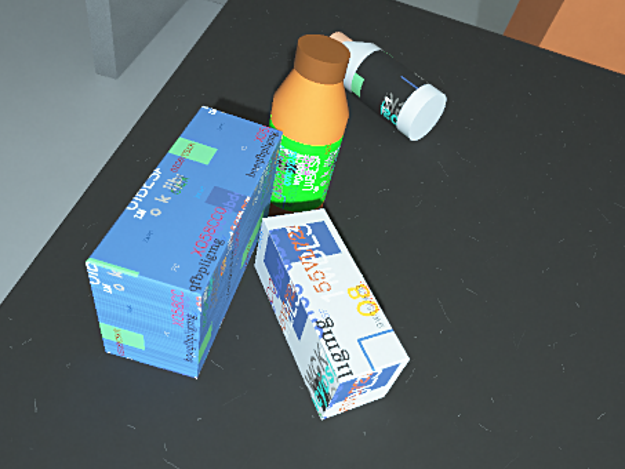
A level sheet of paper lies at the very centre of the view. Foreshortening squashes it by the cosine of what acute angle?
44°
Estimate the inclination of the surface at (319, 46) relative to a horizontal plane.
0°
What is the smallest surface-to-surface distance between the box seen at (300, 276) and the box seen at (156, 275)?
4 millimeters
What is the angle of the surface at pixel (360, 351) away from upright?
90°
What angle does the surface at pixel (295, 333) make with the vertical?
0°
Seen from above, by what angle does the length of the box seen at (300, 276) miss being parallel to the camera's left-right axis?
67°
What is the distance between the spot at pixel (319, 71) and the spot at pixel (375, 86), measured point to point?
180 millimeters
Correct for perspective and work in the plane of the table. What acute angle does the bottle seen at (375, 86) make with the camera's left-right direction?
48°
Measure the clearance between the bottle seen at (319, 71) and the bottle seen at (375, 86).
112 millimeters
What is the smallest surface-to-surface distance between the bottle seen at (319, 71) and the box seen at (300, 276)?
26 millimeters
